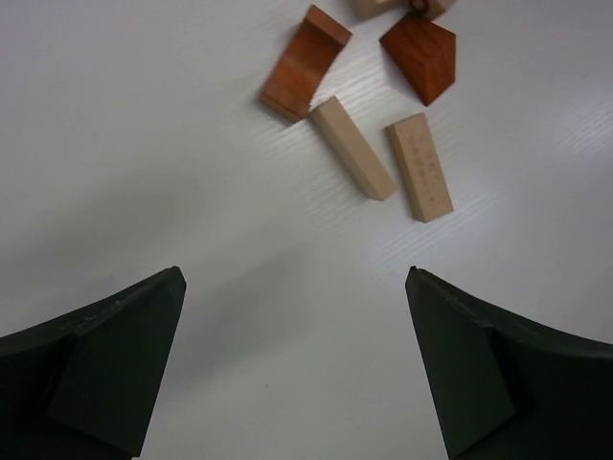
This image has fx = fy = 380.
Question: If a tool sweeps the reddish-brown cube near (421, 56) rightward in the camera image, does the reddish-brown cube near (421, 56) get closer to the reddish-brown notched block near (305, 61)?
Answer: no

Question: Nudging the reddish-brown cube near (421, 56) so it sits further from the image's vertical centre line means moving it which way, right or left?
Answer: right

